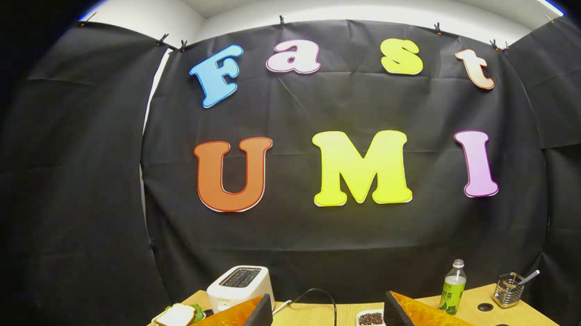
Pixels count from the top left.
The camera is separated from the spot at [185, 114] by 85.5 centimetres.
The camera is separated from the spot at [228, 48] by 89.8 centimetres.
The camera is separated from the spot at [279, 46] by 85.9 centimetres.
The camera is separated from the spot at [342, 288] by 63.0 centimetres.
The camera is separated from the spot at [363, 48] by 80.3 centimetres.
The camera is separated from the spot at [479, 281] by 48.9 centimetres.
